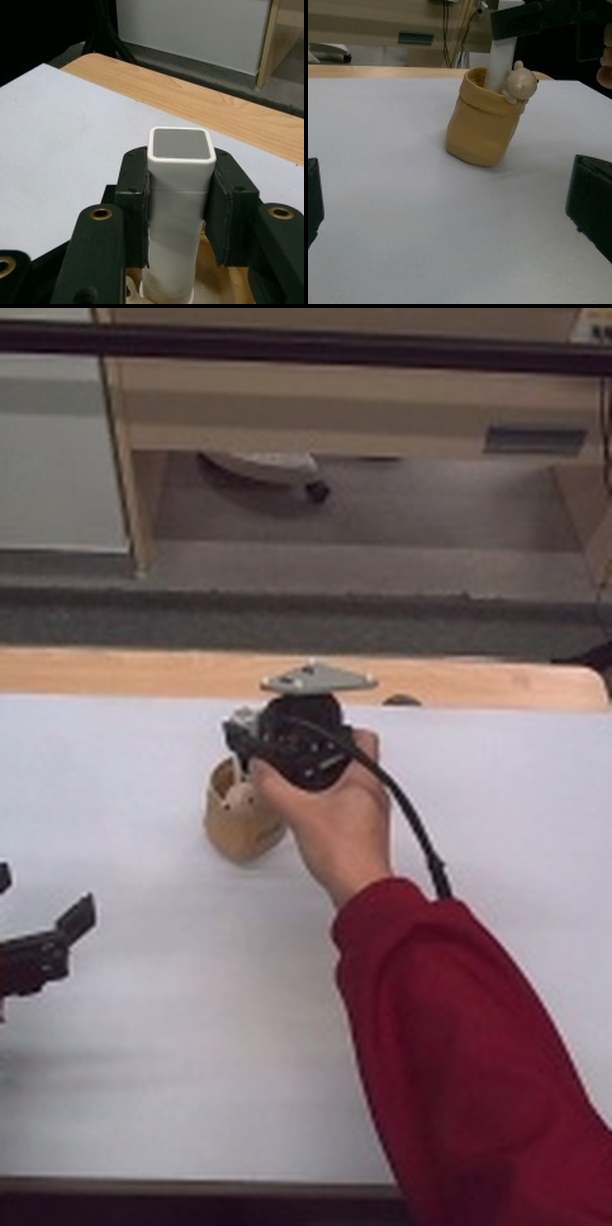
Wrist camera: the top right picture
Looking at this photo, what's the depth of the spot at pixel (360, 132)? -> 11.0 inches
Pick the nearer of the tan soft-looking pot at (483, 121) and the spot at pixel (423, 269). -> the spot at pixel (423, 269)
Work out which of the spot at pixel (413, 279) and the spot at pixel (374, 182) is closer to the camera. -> the spot at pixel (413, 279)
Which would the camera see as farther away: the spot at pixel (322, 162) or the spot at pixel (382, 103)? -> the spot at pixel (382, 103)
